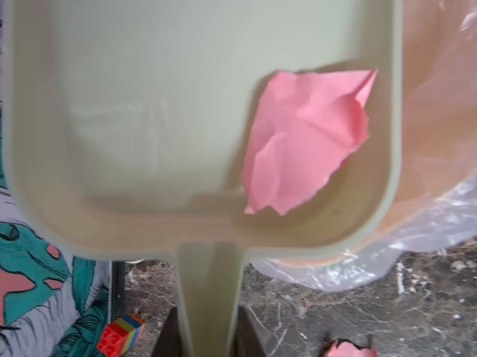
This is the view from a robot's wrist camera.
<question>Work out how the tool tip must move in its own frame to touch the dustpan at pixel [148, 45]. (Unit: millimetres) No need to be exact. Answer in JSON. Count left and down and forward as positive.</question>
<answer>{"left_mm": 21, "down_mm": -86, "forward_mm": 45}</answer>
